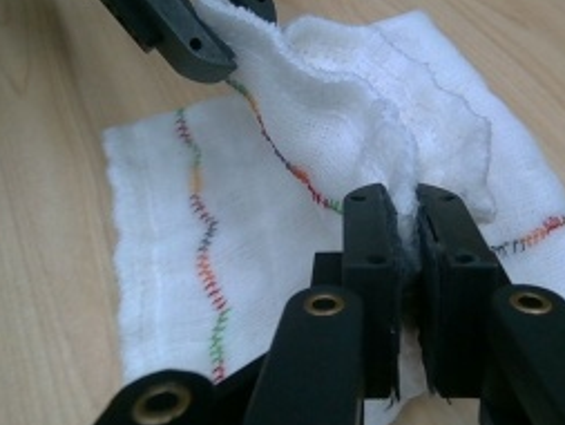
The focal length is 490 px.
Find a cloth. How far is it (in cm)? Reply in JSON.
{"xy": [365, 106], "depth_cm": 10.1}
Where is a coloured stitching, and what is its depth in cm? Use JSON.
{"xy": [204, 251], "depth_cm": 17.0}
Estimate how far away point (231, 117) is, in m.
0.202
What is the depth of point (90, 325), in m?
0.156
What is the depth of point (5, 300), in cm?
15.9
